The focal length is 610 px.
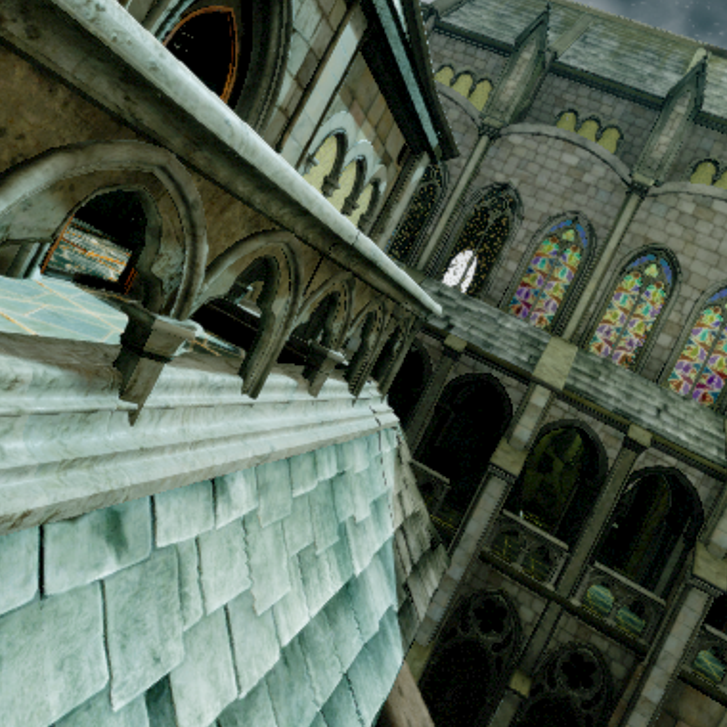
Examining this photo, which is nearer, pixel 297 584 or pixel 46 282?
pixel 297 584

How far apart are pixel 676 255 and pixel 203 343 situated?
20.1 m

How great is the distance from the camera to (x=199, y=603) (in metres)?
2.57

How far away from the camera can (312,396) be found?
13.8ft

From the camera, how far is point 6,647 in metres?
1.71

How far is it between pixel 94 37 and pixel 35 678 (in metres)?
1.64

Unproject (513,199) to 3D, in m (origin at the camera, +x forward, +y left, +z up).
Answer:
(22.54, -5.75, 6.30)

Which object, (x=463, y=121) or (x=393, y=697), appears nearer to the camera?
(x=393, y=697)

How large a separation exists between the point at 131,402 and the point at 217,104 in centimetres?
115

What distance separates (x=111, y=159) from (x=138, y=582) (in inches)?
56.3

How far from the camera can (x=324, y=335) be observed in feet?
13.4

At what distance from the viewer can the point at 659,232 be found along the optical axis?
21.0 metres

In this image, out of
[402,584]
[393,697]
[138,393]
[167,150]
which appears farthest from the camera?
[402,584]

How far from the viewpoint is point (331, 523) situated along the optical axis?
417 centimetres

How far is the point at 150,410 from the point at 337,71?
5.50 metres

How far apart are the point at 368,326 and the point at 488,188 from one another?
1953cm

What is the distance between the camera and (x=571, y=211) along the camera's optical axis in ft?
71.3

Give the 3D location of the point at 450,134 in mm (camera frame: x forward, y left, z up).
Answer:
(10733, -1605, 4214)

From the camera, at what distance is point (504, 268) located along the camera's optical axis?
22.4m

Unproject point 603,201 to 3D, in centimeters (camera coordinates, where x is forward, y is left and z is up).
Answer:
(2149, -880, 597)

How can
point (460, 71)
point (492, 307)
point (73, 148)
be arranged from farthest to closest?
1. point (460, 71)
2. point (492, 307)
3. point (73, 148)

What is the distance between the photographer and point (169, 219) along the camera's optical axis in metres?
2.02
